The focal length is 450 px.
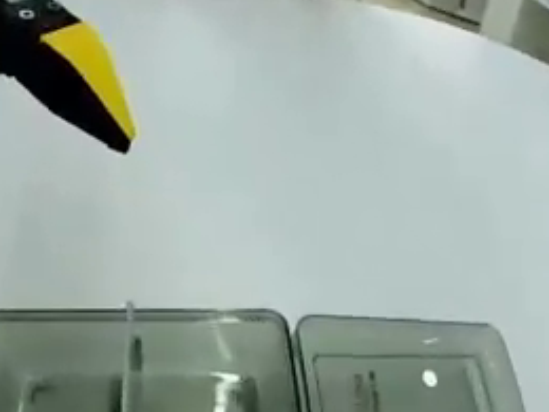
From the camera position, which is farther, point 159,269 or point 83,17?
point 83,17

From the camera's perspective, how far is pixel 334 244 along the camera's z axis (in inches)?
10.37

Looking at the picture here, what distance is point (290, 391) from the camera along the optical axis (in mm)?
151

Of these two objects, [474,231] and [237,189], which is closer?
[237,189]

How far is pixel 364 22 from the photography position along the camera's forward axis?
2.037 ft

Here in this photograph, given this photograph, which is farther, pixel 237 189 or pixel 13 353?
pixel 237 189

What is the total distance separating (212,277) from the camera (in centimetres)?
22.7

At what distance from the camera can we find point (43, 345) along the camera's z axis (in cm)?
14.9

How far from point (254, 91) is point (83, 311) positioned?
280 mm

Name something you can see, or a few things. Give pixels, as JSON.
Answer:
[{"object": "thin clear divider", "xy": [125, 408]}]

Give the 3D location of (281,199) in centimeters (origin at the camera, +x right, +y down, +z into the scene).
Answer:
(0.5, -0.4, 28.2)

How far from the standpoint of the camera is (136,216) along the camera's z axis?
24.9cm

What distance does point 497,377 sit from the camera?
18.8cm

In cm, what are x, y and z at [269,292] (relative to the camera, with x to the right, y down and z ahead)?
(-0.2, 4.4, 22.7)

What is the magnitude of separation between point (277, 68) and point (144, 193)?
22.6 centimetres

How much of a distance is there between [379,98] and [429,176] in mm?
115

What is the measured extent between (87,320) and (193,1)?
53.7 centimetres

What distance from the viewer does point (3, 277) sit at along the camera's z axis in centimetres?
20.0
